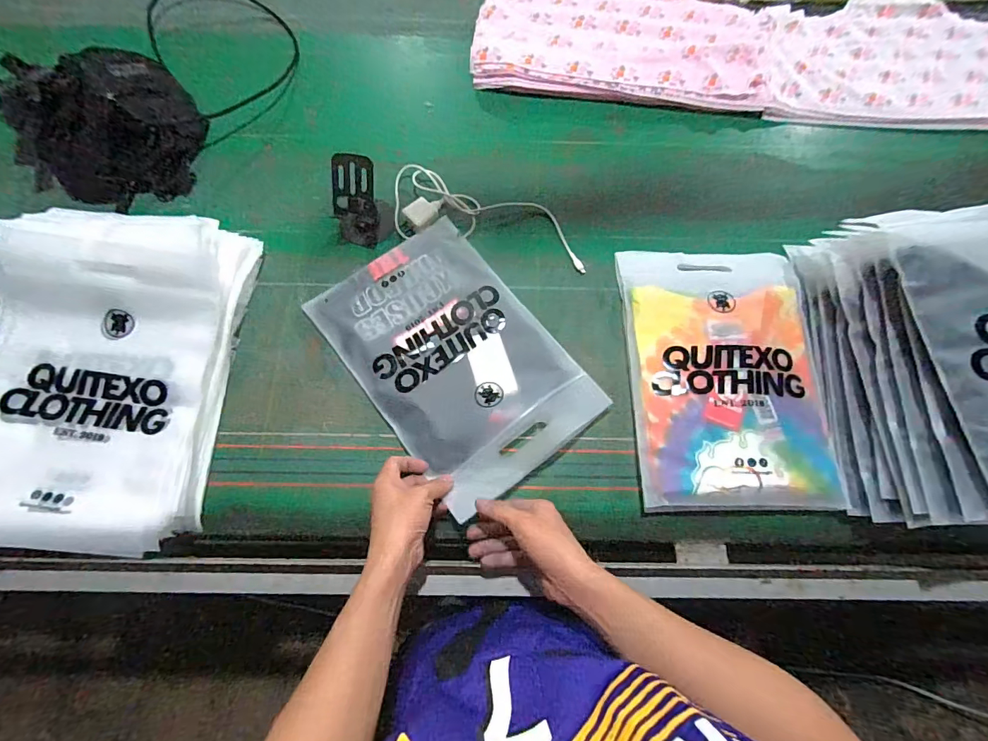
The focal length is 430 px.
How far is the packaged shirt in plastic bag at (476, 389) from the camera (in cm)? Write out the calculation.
Endpoints: (382, 254), (536, 469)
Actual span ≈ 35.2 cm
Apparent span = sqrt((536 - 382)^2 + (469 - 254)^2) = 264 px
Distance = focal length * actual span / apparent span = 430 * 35.2 / 264 = 57.3 cm
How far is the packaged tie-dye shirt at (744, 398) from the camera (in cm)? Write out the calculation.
Endpoints: (729, 255), (729, 511)
Actual span ≈ 33.5 cm
Apparent span = 511 - 255 = 256 px
Distance = focal length * actual span / apparent span = 430 * 33.5 / 256 = 56.3 cm
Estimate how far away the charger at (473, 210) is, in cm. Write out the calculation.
Endpoints: (393, 223), (582, 261)
Actual span ≈ 28.7 cm
Apparent span = sqrt((582 - 393)^2 + (261 - 223)^2) = 193 px
Distance = focal length * actual span / apparent span = 430 * 28.7 / 193 = 63.9 cm
